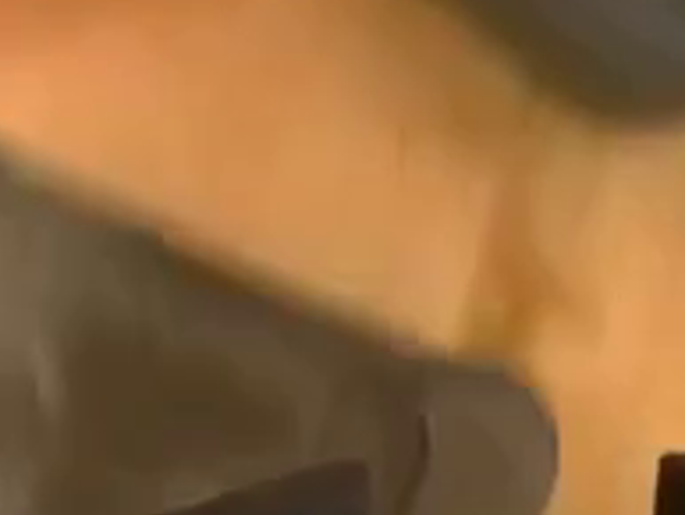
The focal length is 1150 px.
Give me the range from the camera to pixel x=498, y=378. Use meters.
roughly 0.381 meters

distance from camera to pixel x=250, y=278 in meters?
roughly 0.363 meters

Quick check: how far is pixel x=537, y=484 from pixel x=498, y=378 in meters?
roughly 0.039 meters

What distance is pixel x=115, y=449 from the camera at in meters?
roughly 0.350 meters

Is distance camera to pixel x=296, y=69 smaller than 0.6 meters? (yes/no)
yes

